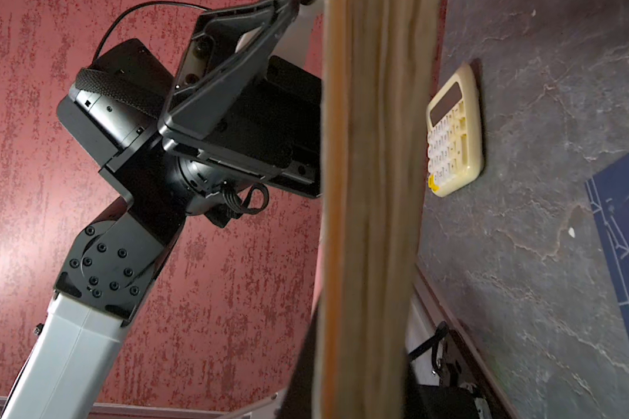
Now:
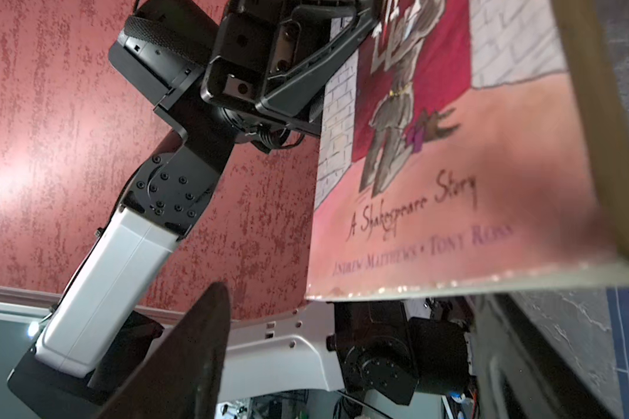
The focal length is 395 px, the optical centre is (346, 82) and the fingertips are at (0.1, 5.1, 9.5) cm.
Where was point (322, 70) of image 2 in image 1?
[236, 75]
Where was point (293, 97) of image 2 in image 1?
[205, 112]
